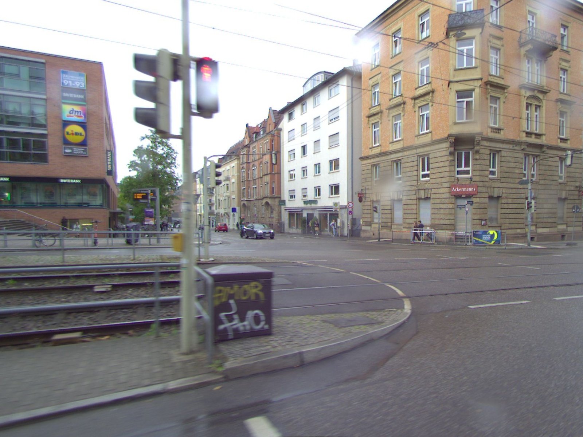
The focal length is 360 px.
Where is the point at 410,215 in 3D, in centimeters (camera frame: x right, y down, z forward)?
(1007, -29, 2952)

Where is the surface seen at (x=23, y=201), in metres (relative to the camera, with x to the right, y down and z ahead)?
(-26.46, -1.60, 37.64)

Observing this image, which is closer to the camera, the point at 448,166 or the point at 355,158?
the point at 448,166

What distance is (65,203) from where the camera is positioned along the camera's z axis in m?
38.7

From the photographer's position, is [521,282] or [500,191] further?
[500,191]

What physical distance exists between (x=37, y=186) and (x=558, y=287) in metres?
44.0

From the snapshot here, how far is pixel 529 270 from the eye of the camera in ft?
35.5

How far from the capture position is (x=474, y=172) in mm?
25179

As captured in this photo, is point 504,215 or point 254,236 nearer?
point 504,215

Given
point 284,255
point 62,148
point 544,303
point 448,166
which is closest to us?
point 544,303

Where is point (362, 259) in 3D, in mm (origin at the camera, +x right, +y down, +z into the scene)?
(2605, 1438, 12913)

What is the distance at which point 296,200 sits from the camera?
50753mm

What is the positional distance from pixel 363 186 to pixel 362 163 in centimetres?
229

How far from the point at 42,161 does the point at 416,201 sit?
3499 centimetres

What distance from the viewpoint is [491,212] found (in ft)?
86.4

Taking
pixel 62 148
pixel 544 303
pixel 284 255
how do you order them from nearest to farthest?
pixel 544 303, pixel 284 255, pixel 62 148

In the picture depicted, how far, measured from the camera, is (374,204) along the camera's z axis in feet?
100

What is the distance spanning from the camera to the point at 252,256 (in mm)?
13117

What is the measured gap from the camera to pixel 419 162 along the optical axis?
28834mm

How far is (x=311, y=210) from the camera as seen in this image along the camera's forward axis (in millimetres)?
46337

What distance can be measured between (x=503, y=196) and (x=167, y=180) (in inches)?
1281

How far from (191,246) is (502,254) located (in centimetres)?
1634

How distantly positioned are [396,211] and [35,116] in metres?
35.0
